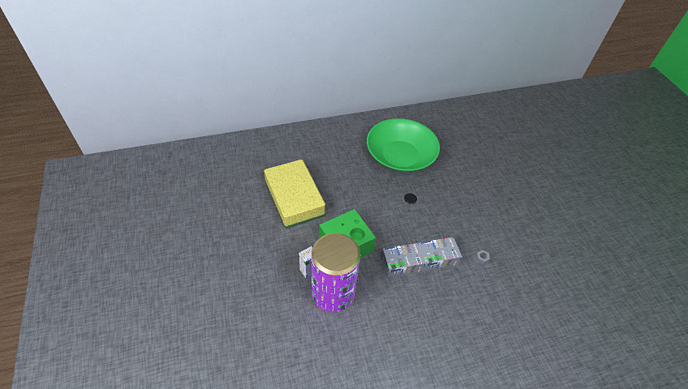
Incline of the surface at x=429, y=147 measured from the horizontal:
40°
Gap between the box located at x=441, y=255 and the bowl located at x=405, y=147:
14.5 centimetres
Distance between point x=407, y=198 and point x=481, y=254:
16.3 centimetres
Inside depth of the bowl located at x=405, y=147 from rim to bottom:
2.8 centimetres
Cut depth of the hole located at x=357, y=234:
1.4 centimetres
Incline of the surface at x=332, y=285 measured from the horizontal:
90°
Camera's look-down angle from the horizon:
51°
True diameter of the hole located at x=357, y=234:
2.4 centimetres
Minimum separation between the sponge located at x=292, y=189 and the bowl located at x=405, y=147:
12.3 centimetres
